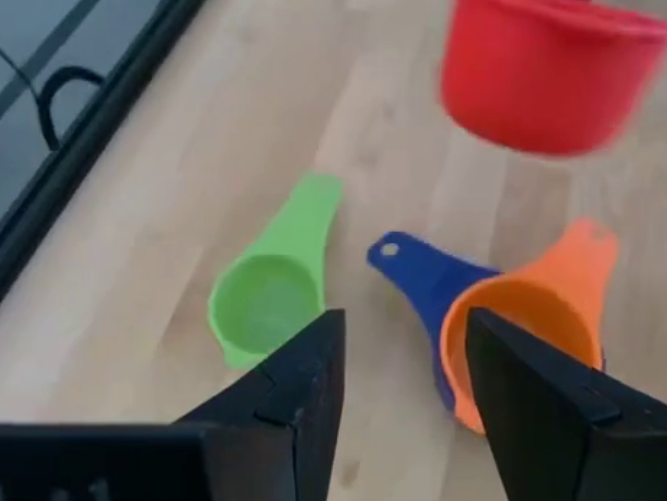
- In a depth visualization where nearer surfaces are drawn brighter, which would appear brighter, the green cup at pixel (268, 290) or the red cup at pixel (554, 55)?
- the red cup
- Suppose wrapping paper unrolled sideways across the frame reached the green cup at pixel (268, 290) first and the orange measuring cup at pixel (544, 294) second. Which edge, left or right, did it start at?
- left
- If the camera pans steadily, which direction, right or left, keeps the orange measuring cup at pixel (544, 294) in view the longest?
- right
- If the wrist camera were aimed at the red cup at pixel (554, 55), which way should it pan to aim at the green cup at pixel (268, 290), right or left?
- left
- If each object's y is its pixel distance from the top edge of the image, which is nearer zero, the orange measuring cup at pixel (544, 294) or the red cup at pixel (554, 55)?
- the red cup
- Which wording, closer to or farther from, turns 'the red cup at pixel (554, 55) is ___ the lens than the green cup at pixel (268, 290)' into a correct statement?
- closer to
